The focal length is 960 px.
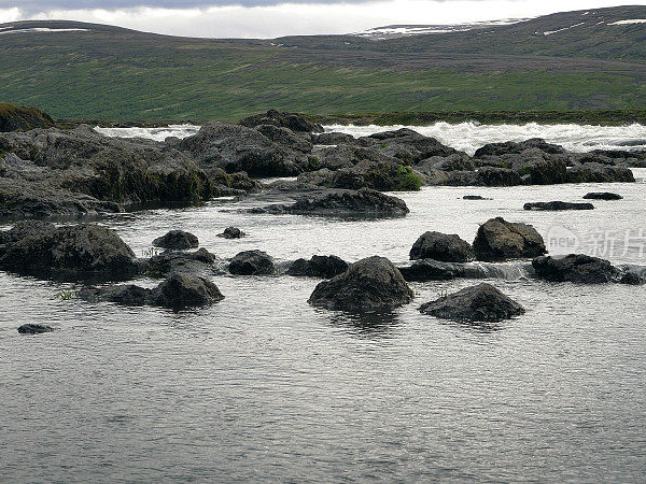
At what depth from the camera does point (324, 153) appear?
62094 millimetres

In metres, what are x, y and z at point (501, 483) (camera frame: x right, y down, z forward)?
(1.93, 2.62, 10.32)

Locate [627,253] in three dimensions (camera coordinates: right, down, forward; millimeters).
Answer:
(8284, 308, 25781)

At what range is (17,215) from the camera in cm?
3666

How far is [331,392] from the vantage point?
1369 cm

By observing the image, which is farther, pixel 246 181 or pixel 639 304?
pixel 246 181

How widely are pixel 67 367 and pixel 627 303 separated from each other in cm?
1133

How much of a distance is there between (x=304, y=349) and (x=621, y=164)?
5463 centimetres

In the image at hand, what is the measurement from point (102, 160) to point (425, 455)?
34.5 m

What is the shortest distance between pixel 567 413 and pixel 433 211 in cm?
2560

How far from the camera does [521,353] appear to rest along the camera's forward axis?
51.7ft

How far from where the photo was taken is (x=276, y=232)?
102 feet

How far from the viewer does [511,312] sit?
61.5 feet

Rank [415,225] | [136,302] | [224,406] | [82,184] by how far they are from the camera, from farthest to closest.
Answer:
[82,184] → [415,225] → [136,302] → [224,406]

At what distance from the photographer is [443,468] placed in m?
10.8

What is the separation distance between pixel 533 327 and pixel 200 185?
29743mm

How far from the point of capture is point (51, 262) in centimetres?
2478

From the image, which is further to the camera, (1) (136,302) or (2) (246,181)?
(2) (246,181)

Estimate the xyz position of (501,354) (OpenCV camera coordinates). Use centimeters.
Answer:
(294, 186, 1568)

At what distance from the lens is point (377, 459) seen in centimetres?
1105

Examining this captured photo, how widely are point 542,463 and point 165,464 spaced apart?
4.32m

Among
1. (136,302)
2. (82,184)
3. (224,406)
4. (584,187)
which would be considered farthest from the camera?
(584,187)

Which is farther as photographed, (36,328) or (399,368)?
(36,328)
